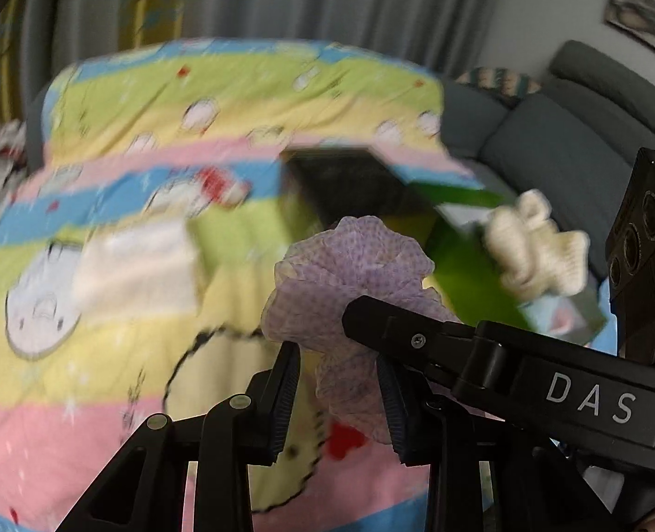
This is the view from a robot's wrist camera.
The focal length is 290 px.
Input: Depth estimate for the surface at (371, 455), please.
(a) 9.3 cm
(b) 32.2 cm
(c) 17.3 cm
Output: (c)
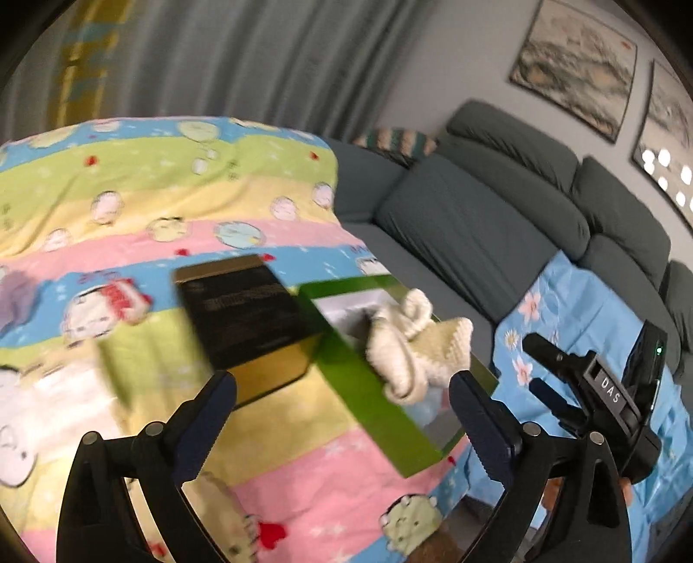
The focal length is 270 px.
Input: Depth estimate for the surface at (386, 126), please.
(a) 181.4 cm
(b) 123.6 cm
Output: (b)
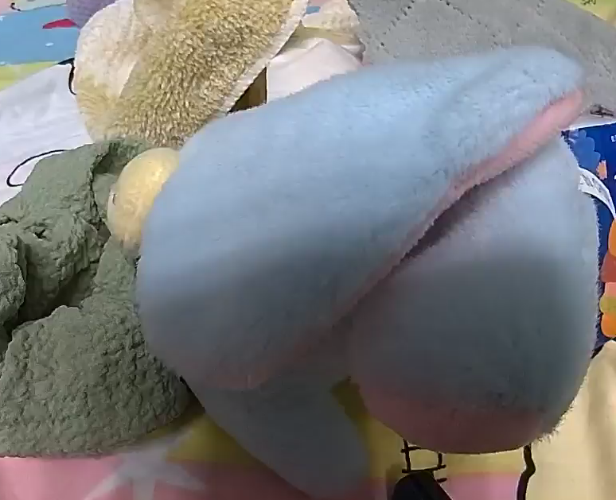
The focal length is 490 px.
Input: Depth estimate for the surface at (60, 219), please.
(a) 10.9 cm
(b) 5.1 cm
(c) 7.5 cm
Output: (a)
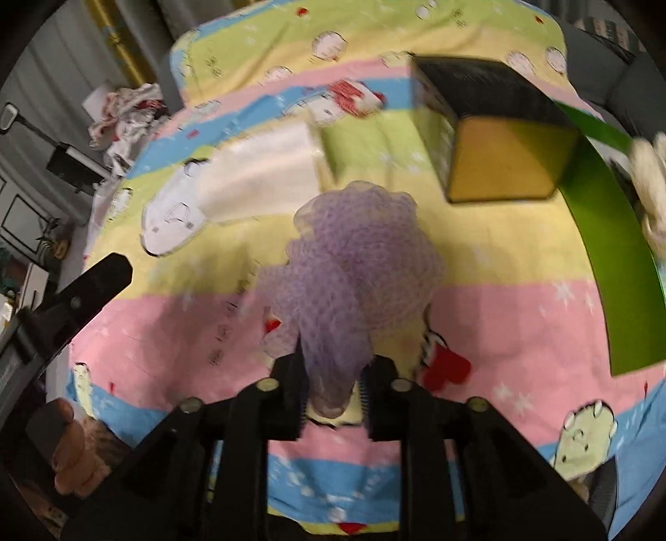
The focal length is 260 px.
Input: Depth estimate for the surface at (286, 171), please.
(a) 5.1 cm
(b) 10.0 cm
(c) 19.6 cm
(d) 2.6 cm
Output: (c)
